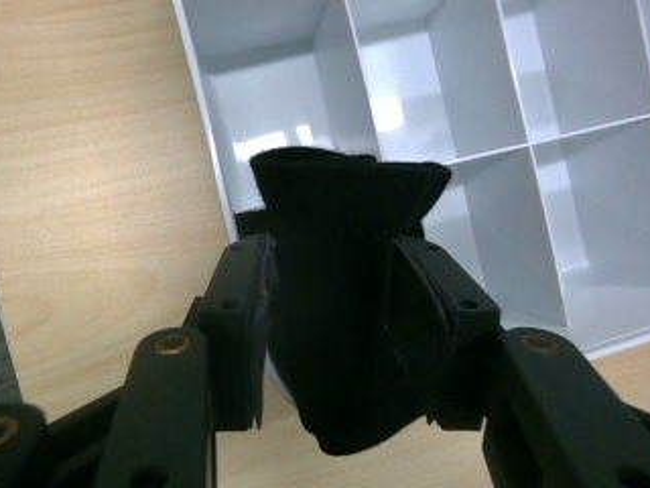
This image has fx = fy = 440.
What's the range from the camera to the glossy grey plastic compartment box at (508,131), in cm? ~19.1cm
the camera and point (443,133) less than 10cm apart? No
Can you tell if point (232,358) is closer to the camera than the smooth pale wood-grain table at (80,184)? Yes
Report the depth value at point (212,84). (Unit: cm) ~20.4cm
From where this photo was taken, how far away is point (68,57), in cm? ~19.0cm
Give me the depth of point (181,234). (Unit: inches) ~8.1in
